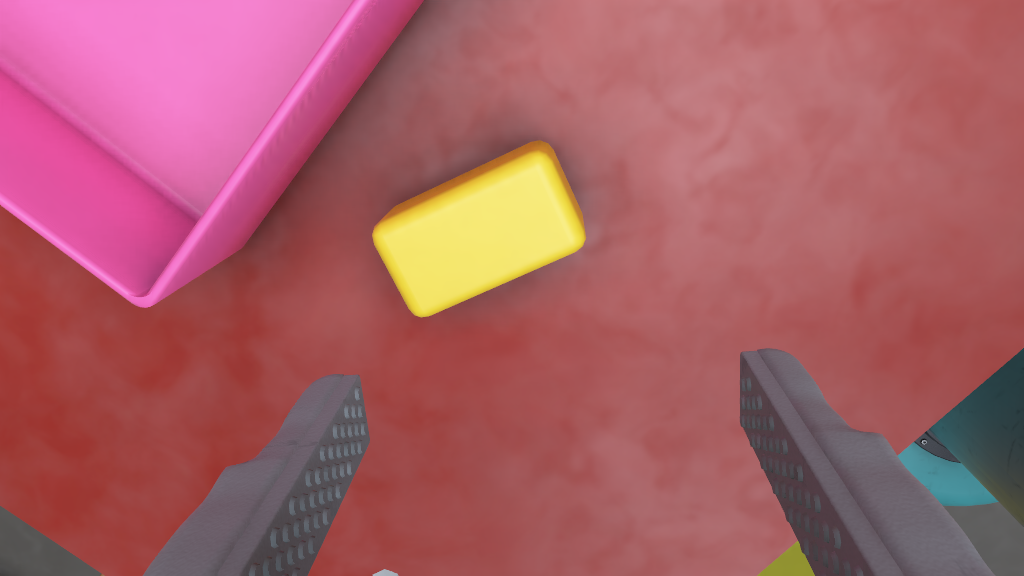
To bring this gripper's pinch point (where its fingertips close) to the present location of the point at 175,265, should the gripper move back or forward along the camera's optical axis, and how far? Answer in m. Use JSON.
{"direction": "forward", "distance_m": 0.138}

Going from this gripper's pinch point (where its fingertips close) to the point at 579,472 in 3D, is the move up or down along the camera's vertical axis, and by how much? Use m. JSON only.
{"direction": "down", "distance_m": 0.079}

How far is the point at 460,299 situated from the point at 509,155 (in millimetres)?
70

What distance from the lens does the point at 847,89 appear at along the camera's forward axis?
35.9cm

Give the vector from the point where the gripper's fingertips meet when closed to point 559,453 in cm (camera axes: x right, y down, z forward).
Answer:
(1.8, 6.8, 25.9)

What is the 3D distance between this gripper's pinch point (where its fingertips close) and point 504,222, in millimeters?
178

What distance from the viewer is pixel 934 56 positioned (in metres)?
0.353

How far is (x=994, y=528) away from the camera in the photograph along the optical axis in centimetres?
125.5

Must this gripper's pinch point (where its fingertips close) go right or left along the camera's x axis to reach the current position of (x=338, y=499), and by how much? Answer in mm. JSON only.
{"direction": "left", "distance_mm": 41}

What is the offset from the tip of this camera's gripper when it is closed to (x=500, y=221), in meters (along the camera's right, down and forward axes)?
(-0.013, -0.053, 0.170)

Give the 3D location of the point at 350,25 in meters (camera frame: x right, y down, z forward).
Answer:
(-0.057, -0.093, 0.271)

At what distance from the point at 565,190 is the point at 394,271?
0.279 feet

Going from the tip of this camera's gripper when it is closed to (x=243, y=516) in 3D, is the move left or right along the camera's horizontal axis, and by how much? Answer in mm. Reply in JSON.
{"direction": "left", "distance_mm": 49}

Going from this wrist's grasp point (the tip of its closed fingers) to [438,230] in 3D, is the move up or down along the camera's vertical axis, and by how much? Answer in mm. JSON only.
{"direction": "up", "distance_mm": 49}

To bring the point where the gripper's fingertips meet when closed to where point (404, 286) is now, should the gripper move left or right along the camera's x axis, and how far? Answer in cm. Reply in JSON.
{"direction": "left", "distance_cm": 5.7}

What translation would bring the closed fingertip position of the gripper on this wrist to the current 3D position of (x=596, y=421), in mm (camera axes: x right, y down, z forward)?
(38, 49, 252)

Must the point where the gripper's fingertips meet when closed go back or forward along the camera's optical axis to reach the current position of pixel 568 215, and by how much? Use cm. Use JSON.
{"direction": "forward", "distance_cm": 16.9}

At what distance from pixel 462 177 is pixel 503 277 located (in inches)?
2.08

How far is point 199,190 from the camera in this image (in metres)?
0.384

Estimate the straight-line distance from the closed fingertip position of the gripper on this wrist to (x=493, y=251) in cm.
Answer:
17.9
